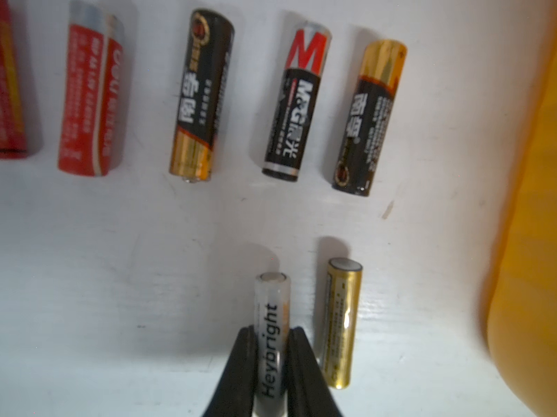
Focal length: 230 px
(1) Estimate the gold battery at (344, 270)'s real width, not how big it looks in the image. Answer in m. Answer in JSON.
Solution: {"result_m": 0.012}
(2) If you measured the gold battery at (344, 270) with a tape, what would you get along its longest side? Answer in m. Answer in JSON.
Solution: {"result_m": 0.049}
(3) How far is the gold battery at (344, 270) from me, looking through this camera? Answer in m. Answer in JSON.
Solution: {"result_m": 0.088}
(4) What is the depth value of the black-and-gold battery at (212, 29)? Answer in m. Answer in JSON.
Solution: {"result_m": 0.070}
